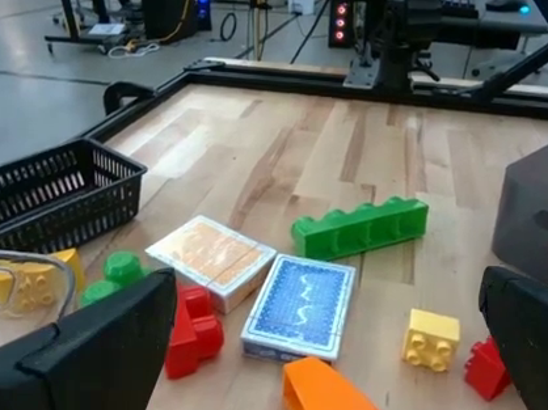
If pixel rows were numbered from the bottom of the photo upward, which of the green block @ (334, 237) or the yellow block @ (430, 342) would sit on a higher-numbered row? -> The green block
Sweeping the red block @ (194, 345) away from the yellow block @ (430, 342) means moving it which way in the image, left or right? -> Left
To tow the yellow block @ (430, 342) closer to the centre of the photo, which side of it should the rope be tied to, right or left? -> Left
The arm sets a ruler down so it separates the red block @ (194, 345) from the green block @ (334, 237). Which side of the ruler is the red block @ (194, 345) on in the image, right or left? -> Left
